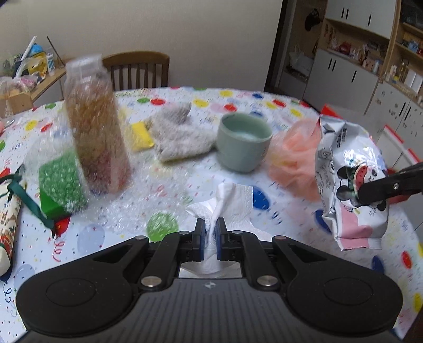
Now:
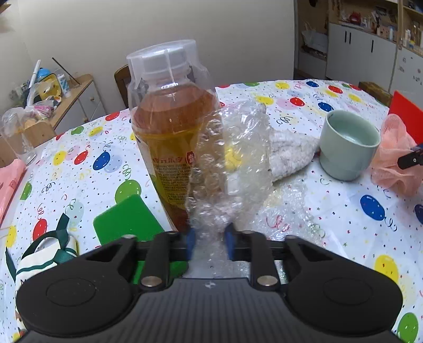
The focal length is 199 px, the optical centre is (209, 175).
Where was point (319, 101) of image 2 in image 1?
[253, 110]
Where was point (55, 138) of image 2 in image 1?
[32, 110]
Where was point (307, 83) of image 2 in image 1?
[253, 94]
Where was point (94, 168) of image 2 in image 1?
[53, 136]
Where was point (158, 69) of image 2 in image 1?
[76, 72]
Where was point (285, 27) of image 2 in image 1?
[264, 44]
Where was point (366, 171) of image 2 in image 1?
[263, 167]
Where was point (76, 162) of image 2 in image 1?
[42, 130]
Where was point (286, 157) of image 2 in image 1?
[181, 143]
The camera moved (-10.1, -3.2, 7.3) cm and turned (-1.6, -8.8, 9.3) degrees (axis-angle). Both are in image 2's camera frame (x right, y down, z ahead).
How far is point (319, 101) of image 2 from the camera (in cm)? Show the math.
Match in image 1: (253, 110)
Lens distortion: too large to triangulate
Depth by eye: about 39.2 cm
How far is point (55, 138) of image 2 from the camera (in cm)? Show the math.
Match in image 1: (32, 110)
Lens distortion: too large to triangulate
Depth by eye: about 42.9 cm
